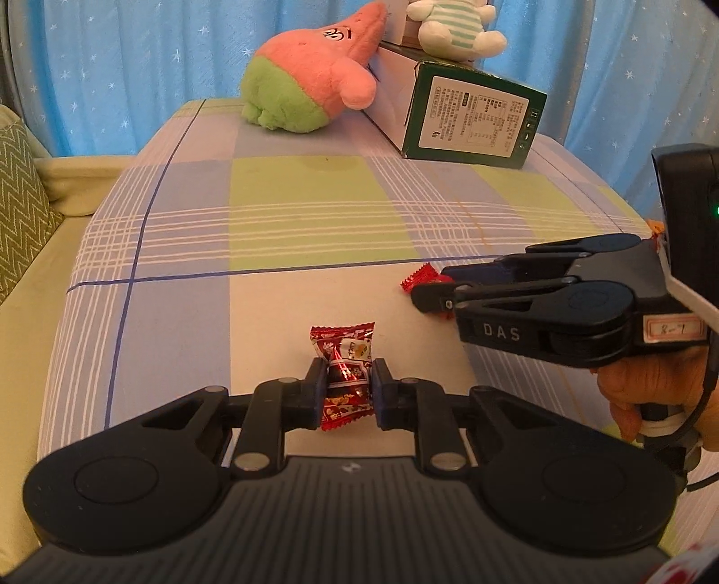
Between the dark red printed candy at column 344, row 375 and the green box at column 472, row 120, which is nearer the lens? the dark red printed candy
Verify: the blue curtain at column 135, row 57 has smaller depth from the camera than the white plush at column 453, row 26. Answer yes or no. no
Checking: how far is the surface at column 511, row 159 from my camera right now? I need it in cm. Looks like 42.5 centimetres.
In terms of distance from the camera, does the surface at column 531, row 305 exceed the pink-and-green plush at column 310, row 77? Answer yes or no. no
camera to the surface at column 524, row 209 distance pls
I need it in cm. 35.9 centimetres, roughly.
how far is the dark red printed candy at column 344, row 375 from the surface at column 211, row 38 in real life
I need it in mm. They're about 787 millimetres apart.
